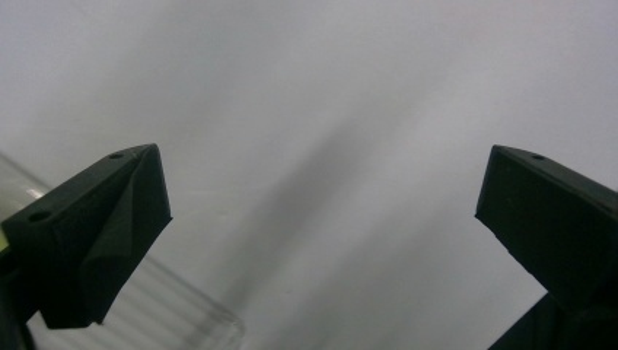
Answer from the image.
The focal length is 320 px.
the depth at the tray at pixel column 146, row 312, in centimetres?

17.4 cm from the camera.

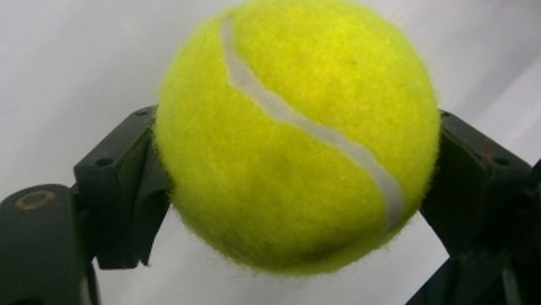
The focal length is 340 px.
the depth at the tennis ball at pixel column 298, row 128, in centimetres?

6.7 cm from the camera.

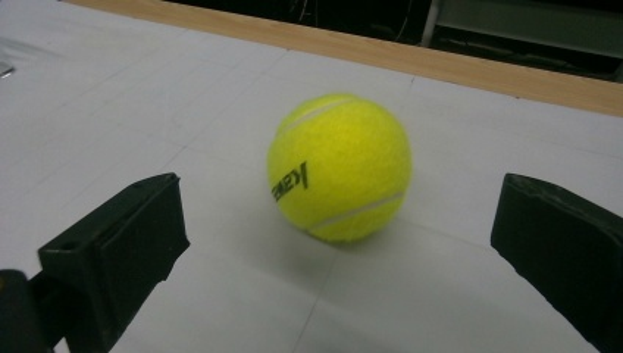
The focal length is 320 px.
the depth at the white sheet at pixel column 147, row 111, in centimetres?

23.8 cm from the camera.

